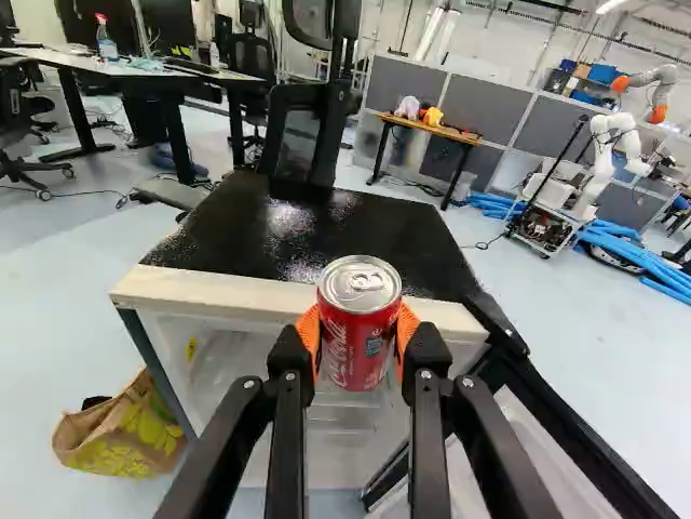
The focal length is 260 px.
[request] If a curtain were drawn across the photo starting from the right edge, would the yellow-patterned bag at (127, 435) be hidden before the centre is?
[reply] No.
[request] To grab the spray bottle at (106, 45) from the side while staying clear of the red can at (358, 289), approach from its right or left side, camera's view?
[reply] Left.
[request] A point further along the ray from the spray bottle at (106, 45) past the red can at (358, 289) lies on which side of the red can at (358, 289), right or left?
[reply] Right.
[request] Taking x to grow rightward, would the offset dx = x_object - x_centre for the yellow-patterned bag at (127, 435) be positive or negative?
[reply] Negative.
